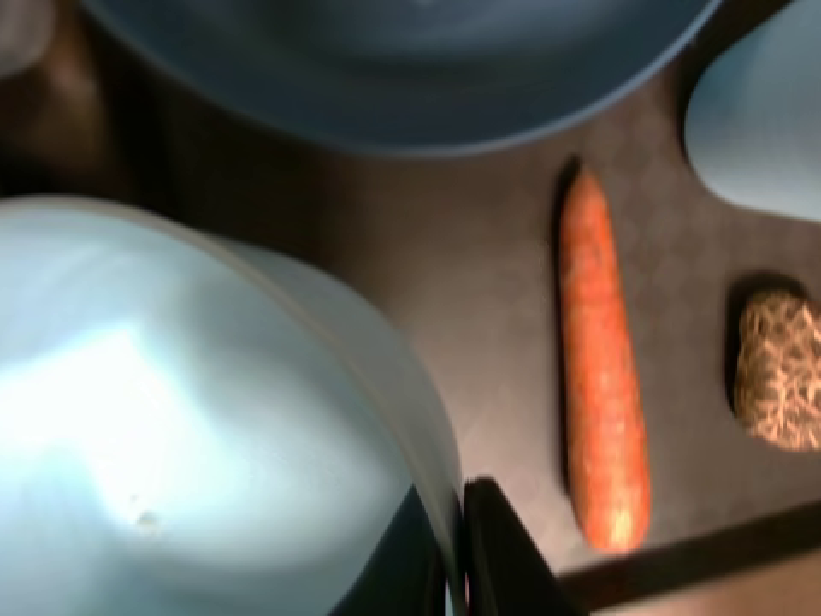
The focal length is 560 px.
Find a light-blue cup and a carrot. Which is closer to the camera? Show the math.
Light-blue cup: at (818, 69), depth ≈ 12.7 cm
Carrot: at (606, 425), depth ≈ 18.4 cm
Comparison: 12.7 < 18.4
Answer: light-blue cup
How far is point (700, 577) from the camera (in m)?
0.216
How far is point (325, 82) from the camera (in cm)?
16.6
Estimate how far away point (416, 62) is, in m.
0.178
